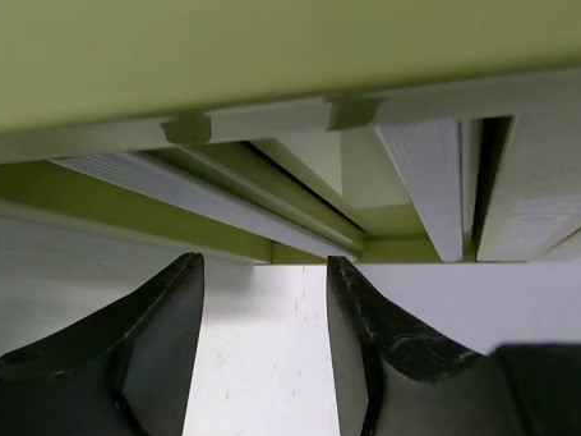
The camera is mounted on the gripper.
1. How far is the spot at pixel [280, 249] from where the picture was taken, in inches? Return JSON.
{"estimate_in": 13.1}
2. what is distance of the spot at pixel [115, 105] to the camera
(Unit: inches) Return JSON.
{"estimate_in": 2.8}
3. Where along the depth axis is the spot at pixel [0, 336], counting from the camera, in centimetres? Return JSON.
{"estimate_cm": 15.6}
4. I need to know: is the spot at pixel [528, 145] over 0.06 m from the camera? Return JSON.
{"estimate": true}
